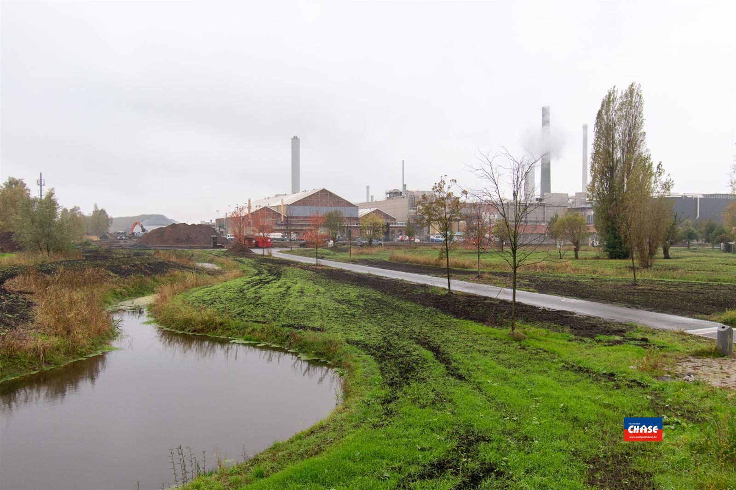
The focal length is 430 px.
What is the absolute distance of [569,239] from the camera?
43.5 metres

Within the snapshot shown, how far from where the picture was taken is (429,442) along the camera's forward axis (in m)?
5.56

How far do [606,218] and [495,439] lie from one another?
41142 mm

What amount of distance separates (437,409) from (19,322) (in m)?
12.1

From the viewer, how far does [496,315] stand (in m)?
13.8

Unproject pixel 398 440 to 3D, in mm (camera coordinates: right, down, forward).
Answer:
(400, 2597, 5664)

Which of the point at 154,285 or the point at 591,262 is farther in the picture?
the point at 591,262

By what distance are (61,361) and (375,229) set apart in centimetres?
5860

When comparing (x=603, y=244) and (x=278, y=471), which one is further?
(x=603, y=244)

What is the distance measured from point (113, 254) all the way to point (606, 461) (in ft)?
128

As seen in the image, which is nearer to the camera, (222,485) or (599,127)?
(222,485)

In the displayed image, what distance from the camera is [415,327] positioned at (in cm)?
1243

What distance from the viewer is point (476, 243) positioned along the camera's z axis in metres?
26.2

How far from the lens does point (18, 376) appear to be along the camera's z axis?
380 inches

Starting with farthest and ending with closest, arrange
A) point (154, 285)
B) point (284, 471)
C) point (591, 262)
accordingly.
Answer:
point (591, 262) → point (154, 285) → point (284, 471)

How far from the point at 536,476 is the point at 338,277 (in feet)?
70.9

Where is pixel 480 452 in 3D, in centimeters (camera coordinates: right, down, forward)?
(139, 258, 529)

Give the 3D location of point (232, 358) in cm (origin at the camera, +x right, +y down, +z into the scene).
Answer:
(-363, 305, 1143)

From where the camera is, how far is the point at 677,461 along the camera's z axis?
16.1 ft

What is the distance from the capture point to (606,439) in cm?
550

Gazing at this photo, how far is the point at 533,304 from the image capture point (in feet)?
52.6

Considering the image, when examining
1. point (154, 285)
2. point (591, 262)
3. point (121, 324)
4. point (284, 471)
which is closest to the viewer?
point (284, 471)

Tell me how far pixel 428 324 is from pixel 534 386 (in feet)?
18.2
